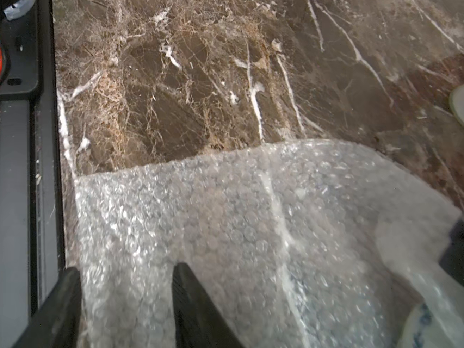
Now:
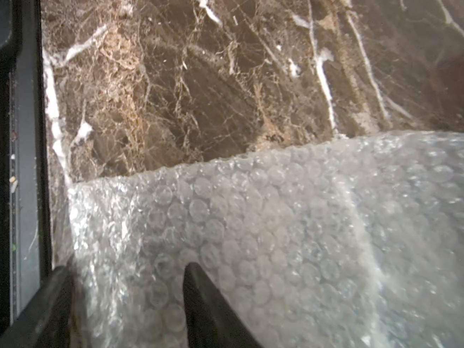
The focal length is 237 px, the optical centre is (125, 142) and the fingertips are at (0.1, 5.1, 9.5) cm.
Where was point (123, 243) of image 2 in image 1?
[109, 213]
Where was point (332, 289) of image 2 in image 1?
[251, 246]
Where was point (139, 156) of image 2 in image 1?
[121, 159]
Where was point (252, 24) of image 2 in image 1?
[204, 67]
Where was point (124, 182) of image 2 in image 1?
[110, 175]
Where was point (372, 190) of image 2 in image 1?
[282, 180]
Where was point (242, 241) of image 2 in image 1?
[188, 213]
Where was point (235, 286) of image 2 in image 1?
[182, 241]
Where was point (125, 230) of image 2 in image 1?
[111, 205]
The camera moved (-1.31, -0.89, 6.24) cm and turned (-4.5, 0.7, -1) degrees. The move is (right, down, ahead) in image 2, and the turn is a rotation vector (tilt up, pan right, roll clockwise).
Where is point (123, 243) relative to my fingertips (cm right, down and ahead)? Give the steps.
Same point in image 1: (109, 213)
Lens distortion: small
Corrected for the turn = (109, 213) rotated by (4.5, -0.7, 1) degrees = (105, 193)
Shift in y = 193 - 243 = -50 px
Pixels from centre = 193 - 142 = 51 px
Depth = (focal length × move down - pixels from centre × move ahead) / shift = (237 × (-0.89) - 51 × 6.24) / (-50) = (-210.93 - 318.24) / (-50) = -529.17 / (-50) = 10.6 cm
Right of the camera ≈ -0.1 cm
Down from the camera ≈ 4.2 cm
From the fingertips = (right, down, depth) - fingertips = (-0.1, 4.2, 10.6) - (0.1, 5.1, 9.5) = (-0.2, -0.9, 1.1) cm
Would the fingertips close on that exact spot? maybe
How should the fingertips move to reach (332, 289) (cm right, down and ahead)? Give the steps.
Same point in image 1: (251, 246)
Lens distortion: small
Corrected for the turn = (251, 246) rotated by (4.5, -0.7, 1) degrees = (242, 226)
Shift in x = 242 - 332 = -90 px
Pixels from centre = 242 - 125 = 117 px
Depth = (focal length × move right - pixels from centre × move ahead) / shift = (237 × (-1.31) - 117 × 6.24) / (-90) = (-310.47 - 730.08) / (-90) = -1040.55 / (-90) = 11.6 cm
Right of the camera ≈ 10.2 cm
Down from the camera ≈ 6.8 cm
From the fingertips = (right, down, depth) - fingertips = (10.2, 6.8, 11.6) - (0.1, 5.1, 9.5) = (10.1, 1.7, 2.1) cm
Would the fingertips close on that exact spot? no
